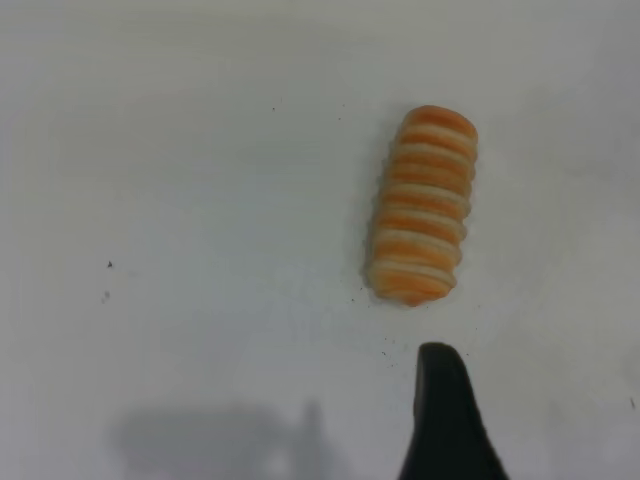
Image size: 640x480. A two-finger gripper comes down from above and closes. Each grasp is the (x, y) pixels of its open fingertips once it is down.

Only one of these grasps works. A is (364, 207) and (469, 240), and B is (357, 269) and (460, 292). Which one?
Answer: A

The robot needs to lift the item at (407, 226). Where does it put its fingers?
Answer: [[364, 192], [476, 224]]

